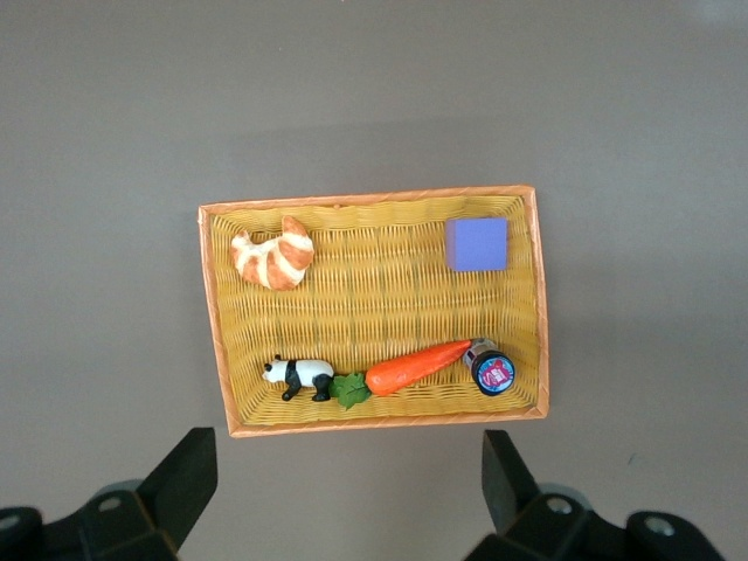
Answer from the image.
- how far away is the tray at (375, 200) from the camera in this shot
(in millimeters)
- Maybe 528mm.
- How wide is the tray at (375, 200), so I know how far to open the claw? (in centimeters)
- 28.0cm wide.
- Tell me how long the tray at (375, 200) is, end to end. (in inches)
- Somewhere around 15.7in.
